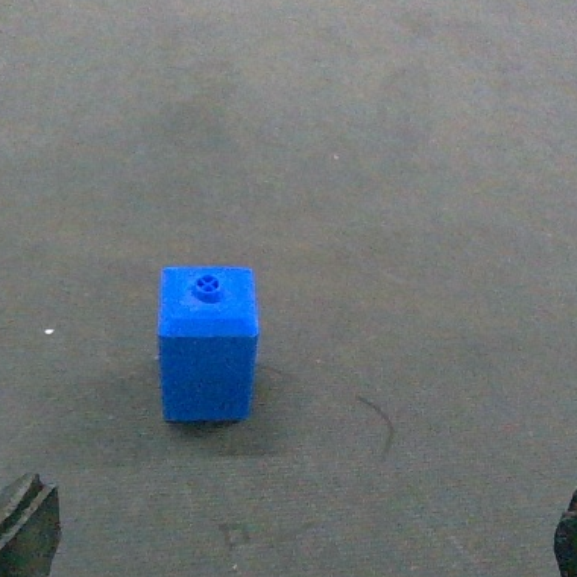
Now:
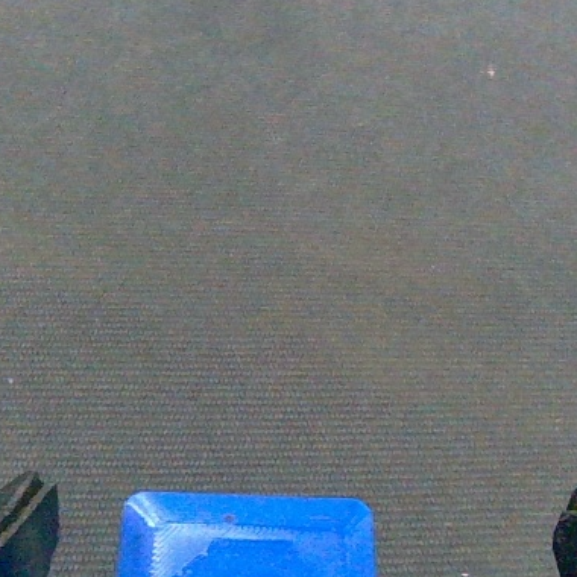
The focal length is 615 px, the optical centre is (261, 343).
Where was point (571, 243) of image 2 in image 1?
[377, 229]
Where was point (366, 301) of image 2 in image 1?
[269, 256]
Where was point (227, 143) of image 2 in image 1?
[193, 194]
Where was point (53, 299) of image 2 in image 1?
[110, 260]
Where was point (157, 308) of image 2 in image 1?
[163, 262]
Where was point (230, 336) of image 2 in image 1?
hidden
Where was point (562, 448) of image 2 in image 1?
[368, 308]
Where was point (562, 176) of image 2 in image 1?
[374, 202]
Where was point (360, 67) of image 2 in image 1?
[265, 158]
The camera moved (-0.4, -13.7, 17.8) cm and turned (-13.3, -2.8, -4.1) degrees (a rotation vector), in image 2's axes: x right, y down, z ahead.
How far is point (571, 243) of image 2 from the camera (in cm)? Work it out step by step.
In image 1: (377, 229)
Lens distortion: small
With the camera's turn undone = (377, 229) rotated by (13.3, 2.8, 4.1) degrees = (432, 80)
Parallax in y = 80 - 243 = -163 px
Pixels from centre = 80 - 343 = -263 px
Depth = (focal length * move down - pixels from centre * move ahead) / parallax = (615 * (-13.7) - (-263) * 17.8) / (-163) = (-8425.5 - (-4681.4)) / (-163) = -3744.1 / (-163) = 23.0 cm
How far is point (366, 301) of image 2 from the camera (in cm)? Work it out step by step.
In image 1: (269, 256)
Lens distortion: small
With the camera's turn undone = (269, 256) rotated by (13.3, 2.8, 4.1) degrees = (313, 104)
Parallax in y = 104 - 301 = -197 px
Pixels from centre = 104 - 343 = -239 px
Depth = (focal length * move down - pixels from centre * move ahead) / parallax = (615 * (-13.7) - (-239) * 17.8) / (-197) = (-8425.5 - (-4254.2)) / (-197) = -4171.3 / (-197) = 21.2 cm
